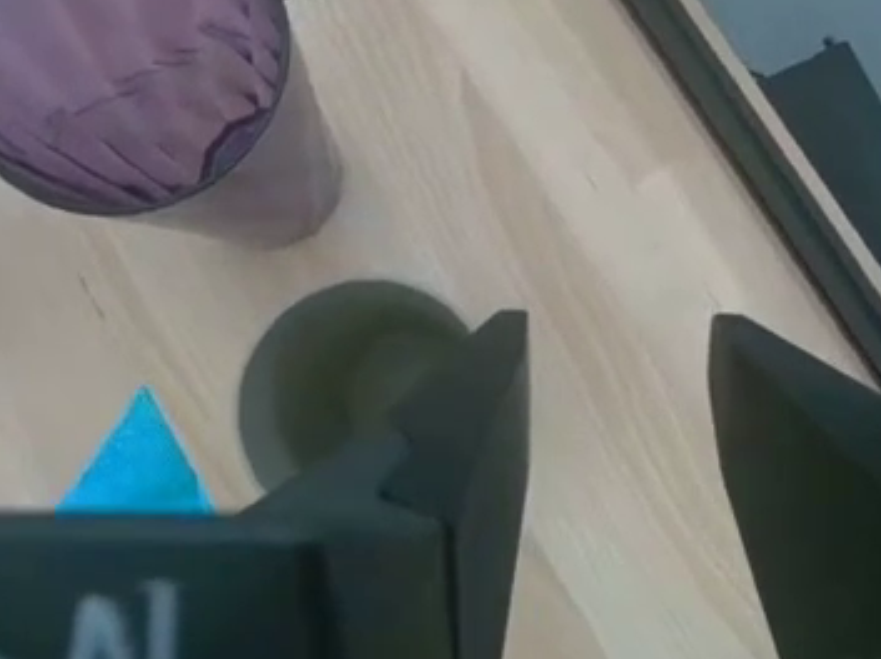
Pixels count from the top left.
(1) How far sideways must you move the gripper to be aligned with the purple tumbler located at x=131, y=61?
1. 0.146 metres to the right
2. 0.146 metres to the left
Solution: 2. 0.146 metres to the left
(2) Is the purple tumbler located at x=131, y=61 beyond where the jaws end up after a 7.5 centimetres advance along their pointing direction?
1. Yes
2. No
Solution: 1. Yes
